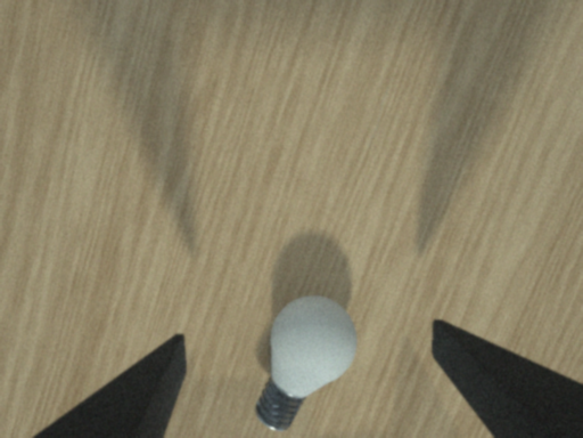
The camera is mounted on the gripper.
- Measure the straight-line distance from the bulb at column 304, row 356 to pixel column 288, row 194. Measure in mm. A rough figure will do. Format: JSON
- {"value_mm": 53}
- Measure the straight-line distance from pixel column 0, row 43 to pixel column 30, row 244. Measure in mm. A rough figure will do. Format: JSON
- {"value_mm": 66}
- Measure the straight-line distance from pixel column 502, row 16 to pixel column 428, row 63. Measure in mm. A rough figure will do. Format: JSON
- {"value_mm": 27}
